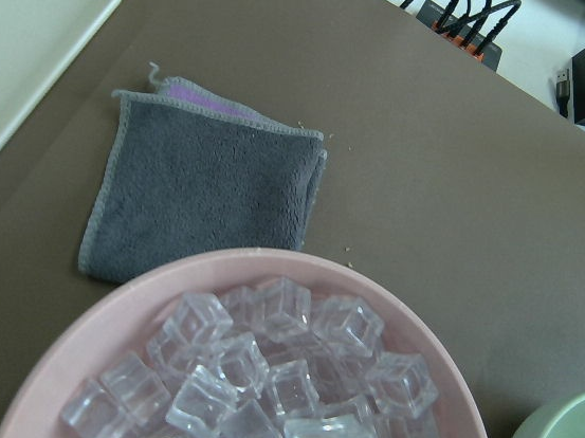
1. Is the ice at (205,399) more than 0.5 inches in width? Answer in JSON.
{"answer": true}
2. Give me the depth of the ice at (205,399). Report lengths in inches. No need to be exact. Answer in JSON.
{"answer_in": 9}
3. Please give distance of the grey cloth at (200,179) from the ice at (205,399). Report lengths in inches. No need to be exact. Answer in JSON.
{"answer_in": 5}
